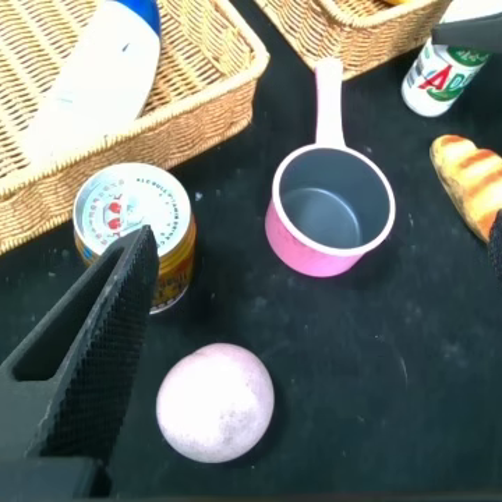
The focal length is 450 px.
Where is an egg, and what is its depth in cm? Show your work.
Position in the image: (216, 389)
Endpoints: (161, 432), (269, 377)
Span in the image = √((269 - 161)² + (432 - 377)²) = 121 px
Real span ≈ 6.7 cm
Distance from the camera = focal length × real span / span in the image = 450 × 6.7 / 121 = 24.9 cm
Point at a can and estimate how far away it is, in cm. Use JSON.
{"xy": [133, 195], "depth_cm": 24.5}
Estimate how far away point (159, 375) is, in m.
0.292
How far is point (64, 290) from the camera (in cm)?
29.8
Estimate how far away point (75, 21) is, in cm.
37.7
